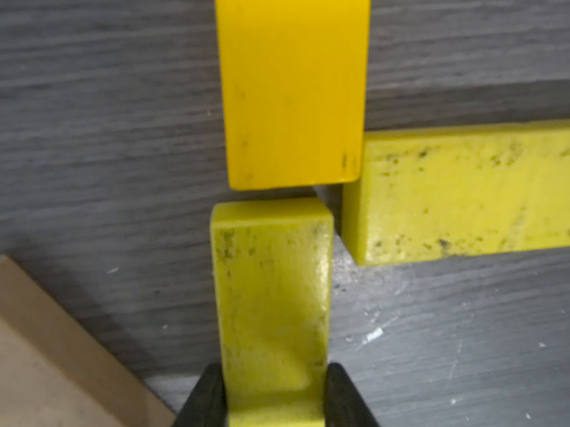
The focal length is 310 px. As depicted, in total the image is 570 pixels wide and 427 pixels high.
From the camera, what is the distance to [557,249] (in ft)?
0.339

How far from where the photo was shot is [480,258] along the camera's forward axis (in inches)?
3.93

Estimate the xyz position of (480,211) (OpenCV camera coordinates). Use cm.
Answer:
(4.6, -0.1, 7.7)

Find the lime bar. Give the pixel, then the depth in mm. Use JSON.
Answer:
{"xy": [517, 189], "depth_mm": 77}

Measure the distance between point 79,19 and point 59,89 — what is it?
0.048 ft

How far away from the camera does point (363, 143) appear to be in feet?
0.226

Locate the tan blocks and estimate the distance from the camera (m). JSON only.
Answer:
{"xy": [18, 363], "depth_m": 0.072}

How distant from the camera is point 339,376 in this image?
3.42 inches

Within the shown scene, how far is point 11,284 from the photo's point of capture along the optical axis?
0.243 ft

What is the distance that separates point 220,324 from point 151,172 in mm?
38

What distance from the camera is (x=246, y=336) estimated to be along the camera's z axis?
2.91 inches

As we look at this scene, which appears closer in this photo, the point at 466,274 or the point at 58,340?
the point at 58,340

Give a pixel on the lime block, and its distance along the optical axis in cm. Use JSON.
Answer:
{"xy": [272, 286], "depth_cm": 7.0}

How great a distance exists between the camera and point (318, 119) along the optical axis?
6.3 centimetres

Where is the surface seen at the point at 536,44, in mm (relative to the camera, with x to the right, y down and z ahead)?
(62, -39, 81)

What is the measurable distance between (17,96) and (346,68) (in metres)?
0.071

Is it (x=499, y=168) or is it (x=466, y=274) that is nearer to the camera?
(x=499, y=168)

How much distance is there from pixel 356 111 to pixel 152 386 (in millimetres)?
96

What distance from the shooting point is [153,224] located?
8.0 cm
